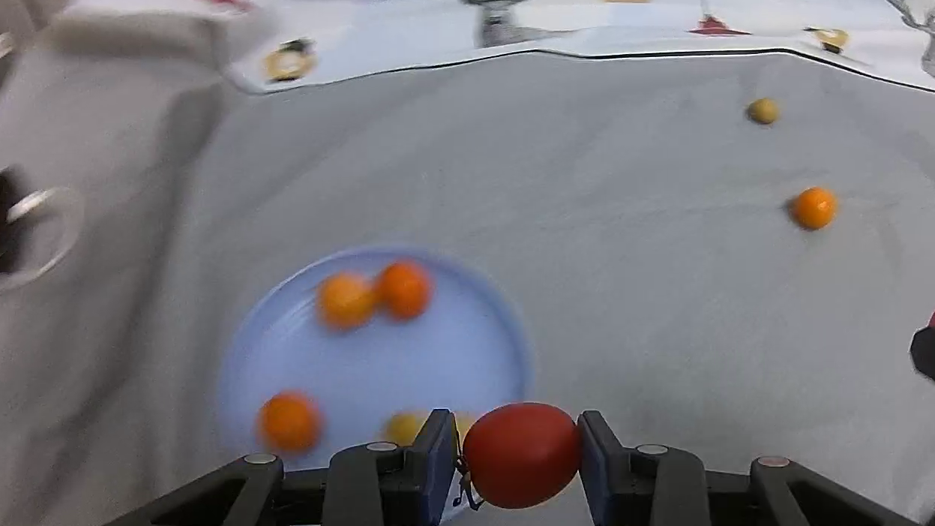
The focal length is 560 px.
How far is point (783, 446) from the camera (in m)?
0.328
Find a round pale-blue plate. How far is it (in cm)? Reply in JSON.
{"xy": [416, 358], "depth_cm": 35.3}
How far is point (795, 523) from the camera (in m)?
0.071
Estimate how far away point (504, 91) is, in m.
0.501
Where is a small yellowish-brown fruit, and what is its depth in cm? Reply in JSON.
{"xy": [762, 112], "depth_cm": 48.9}
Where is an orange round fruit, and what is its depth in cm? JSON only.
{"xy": [813, 208], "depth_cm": 41.8}
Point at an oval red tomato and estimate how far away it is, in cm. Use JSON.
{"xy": [522, 455], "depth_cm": 13.2}
